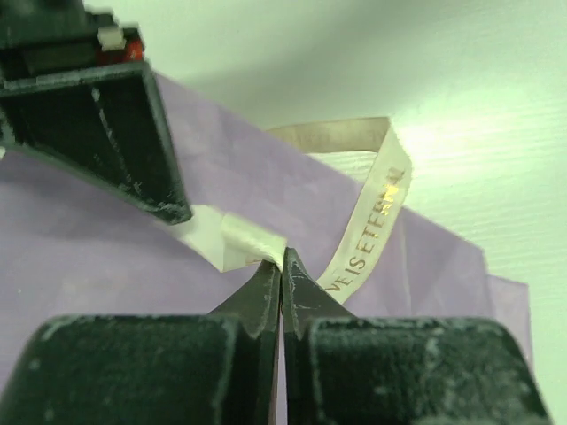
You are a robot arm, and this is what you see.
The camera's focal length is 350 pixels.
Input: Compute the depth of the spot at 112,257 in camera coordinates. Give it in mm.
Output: 255 mm
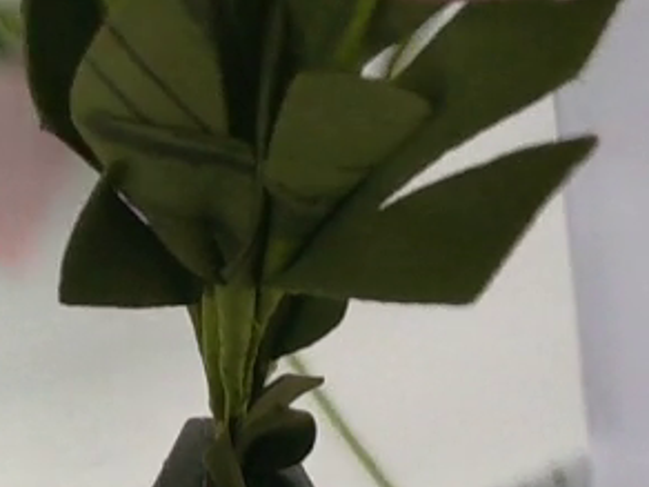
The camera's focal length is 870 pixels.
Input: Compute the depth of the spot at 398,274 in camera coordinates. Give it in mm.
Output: 109 mm
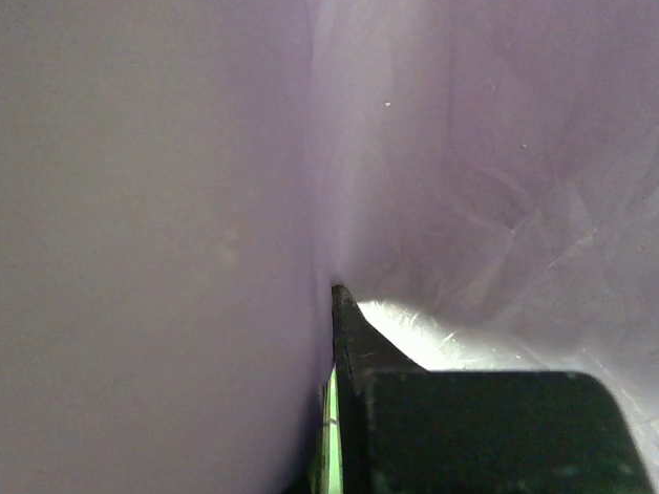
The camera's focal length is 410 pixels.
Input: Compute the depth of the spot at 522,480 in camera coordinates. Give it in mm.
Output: 28 mm
